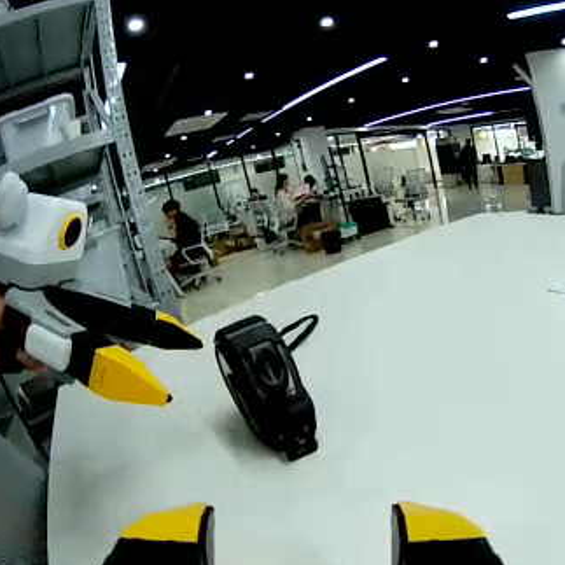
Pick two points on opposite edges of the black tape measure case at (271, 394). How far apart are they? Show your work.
Actual size: about 10.7 cm
Endpoints: (235, 322), (302, 455)
Apparent size = sqrt((302 - 235)^2 + (455 - 322)^2) = 149 px
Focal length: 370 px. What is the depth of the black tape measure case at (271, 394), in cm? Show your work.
Distance = focal length * actual size / apparent size = 370 * 10.7 / 149 = 26.6 cm
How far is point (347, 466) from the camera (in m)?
0.23
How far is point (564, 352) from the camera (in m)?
0.27
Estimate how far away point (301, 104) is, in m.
4.88
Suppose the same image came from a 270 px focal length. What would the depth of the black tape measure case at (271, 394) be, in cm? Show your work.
Distance = focal length * actual size / apparent size = 270 * 10.7 / 149 = 19.4 cm
